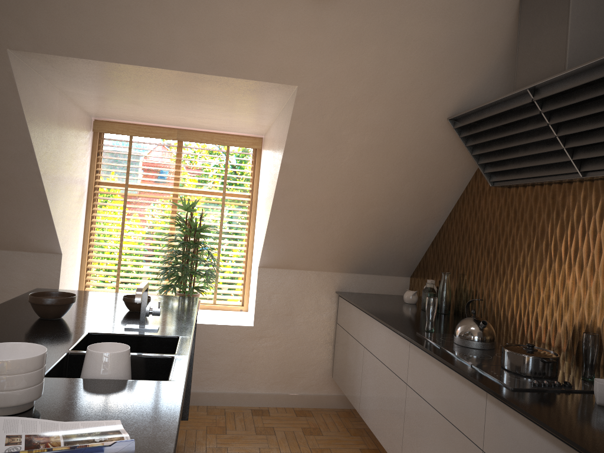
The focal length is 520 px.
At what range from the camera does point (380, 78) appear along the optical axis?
110 inches

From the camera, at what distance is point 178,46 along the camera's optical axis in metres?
2.60

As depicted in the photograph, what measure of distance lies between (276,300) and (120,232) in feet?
4.93

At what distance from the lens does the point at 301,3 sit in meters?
2.45

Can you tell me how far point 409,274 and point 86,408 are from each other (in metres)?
3.21

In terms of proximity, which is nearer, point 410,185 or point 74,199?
point 410,185

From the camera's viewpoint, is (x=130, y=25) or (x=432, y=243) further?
(x=432, y=243)

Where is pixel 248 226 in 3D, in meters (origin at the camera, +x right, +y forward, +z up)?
(-0.48, 4.74, -0.20)

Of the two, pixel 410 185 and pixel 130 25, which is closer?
pixel 130 25

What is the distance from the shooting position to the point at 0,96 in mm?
2774

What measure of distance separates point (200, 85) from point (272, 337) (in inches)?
82.5

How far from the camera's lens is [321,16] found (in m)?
2.51

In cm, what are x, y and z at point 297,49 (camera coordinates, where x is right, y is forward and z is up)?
(-2, 264, 78)

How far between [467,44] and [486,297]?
4.81 ft

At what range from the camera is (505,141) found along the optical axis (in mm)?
2695

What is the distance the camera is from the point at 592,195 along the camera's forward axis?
2.32 meters

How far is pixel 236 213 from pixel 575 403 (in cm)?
339

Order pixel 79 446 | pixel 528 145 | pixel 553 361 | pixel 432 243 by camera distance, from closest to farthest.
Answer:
pixel 79 446 < pixel 553 361 < pixel 528 145 < pixel 432 243

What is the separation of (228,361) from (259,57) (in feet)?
7.97

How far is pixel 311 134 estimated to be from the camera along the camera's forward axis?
3.07 metres

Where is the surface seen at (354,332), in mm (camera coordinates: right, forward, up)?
(365, 3658, -901)

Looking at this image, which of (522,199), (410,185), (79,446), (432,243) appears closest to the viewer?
(79,446)

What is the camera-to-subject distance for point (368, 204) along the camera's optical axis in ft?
11.8
